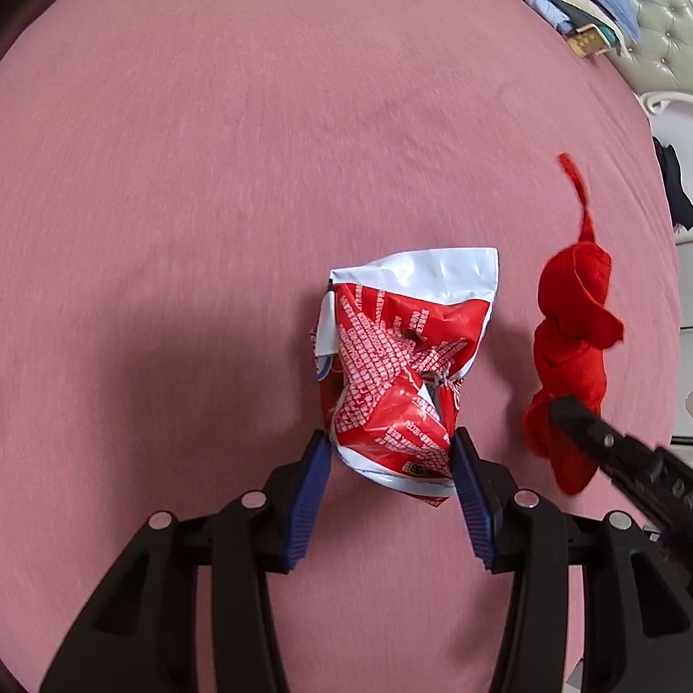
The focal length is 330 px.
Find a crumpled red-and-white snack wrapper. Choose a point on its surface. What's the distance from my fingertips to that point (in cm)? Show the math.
Where the fingertips would meet: at (389, 442), depth ≈ 13.1 cm
Crumpled red-and-white snack wrapper: at (404, 341), depth ≈ 10.4 cm
Ahead = object depth - fingertip depth = 10.4 - 13.1 = -2.7 cm
Right of the fingertips ≈ 0.5 cm
Down from the fingertips ≈ -3.9 cm
Distance = sqrt(ahead^2 + right^2 + down^2) = sqrt((-2.7)^2 + 0.5^2 + (-3.9)^2) = 4.8 cm
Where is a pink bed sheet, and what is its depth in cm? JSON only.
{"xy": [175, 212], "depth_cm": 9.7}
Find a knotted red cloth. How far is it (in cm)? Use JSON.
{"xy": [575, 319], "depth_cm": 12.3}
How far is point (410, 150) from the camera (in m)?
0.150
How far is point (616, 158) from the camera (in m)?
0.346
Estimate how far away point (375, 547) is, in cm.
13.2
